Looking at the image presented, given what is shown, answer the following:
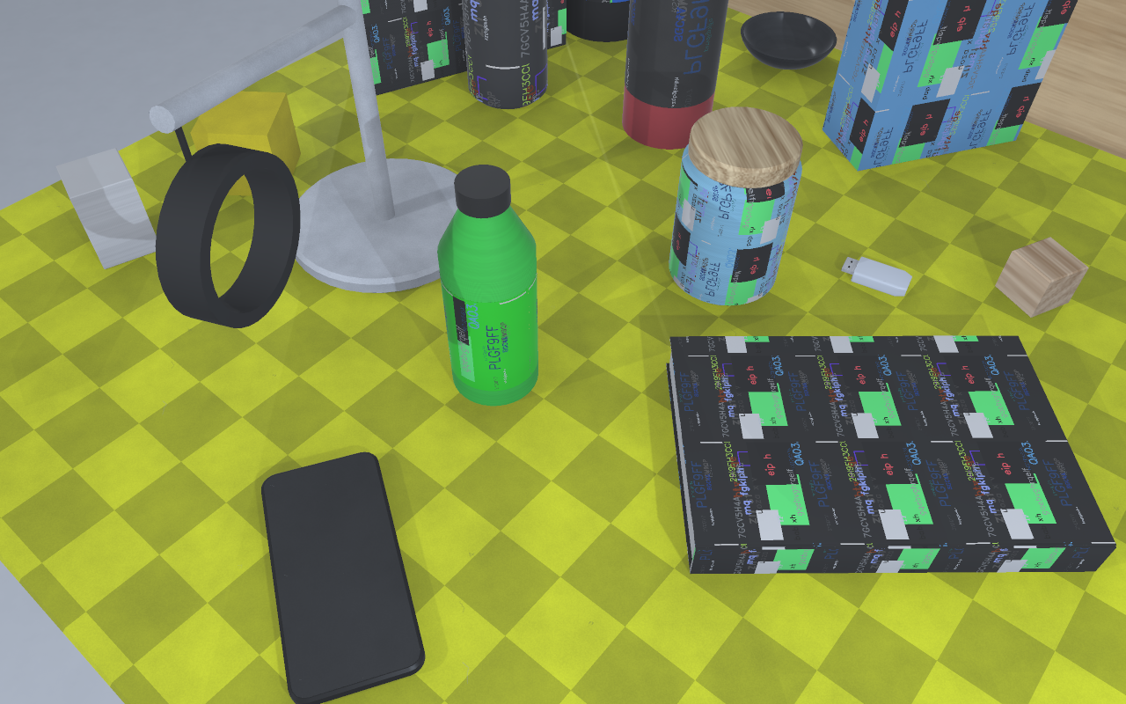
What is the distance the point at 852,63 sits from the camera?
2.391 feet

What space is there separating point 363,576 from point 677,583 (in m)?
0.171

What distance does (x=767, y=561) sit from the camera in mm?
500

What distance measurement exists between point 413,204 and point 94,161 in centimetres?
22.3

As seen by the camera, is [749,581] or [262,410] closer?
[749,581]

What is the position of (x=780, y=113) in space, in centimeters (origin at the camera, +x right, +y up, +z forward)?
(19.2, 21.1, 81.2)

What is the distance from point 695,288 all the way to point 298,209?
0.899ft

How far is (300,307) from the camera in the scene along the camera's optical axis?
0.645 m

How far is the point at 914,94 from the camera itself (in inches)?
28.06

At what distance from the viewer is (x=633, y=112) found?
2.511 ft

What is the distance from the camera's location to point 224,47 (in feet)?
8.656

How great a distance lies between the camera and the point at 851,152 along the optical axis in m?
0.757

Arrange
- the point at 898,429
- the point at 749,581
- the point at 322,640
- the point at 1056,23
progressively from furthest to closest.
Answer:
1. the point at 1056,23
2. the point at 898,429
3. the point at 749,581
4. the point at 322,640

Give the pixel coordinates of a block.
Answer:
[108,207]

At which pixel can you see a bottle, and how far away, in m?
[489,290], 0.512 m

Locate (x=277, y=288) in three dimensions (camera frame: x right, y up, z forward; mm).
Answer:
(-158, 35, 508)

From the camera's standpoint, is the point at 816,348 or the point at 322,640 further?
the point at 816,348

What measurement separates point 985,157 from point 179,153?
0.673 m

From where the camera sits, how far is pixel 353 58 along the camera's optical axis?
0.589m
